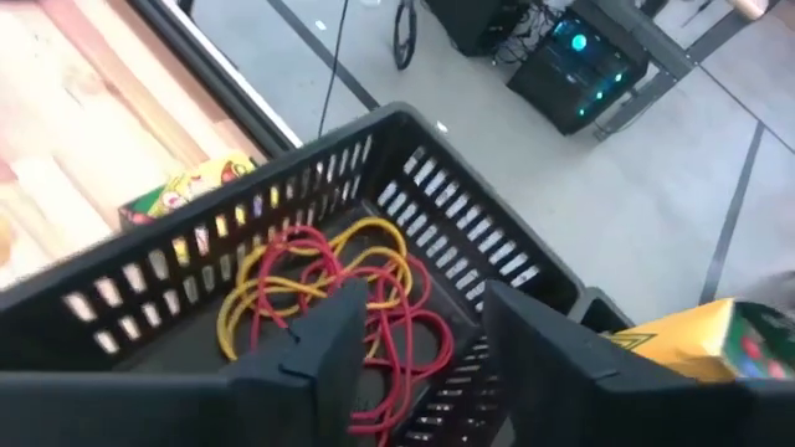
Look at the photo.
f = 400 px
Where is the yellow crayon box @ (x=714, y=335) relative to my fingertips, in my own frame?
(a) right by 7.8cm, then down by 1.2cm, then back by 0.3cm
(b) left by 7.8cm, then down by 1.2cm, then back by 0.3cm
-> (a)
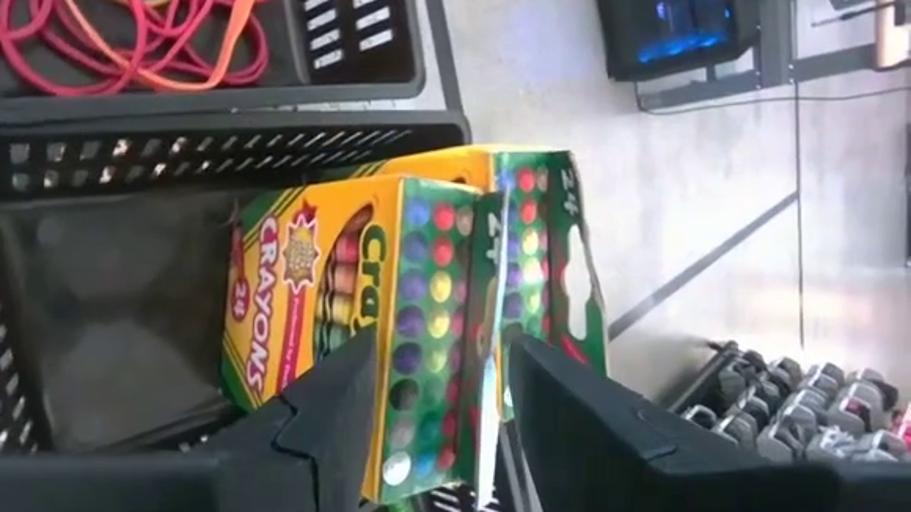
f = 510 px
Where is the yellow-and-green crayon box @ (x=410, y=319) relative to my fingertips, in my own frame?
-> Left by 0.9cm, then up by 0.7cm, then forward by 0.1cm
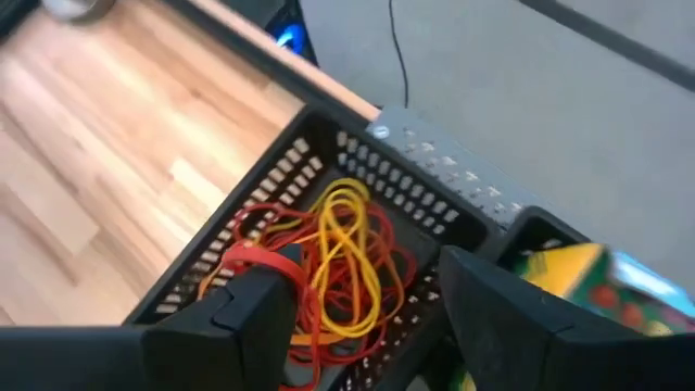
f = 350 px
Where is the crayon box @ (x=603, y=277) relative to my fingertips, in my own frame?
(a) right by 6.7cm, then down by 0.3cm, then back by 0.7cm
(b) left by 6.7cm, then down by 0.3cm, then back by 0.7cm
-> (a)
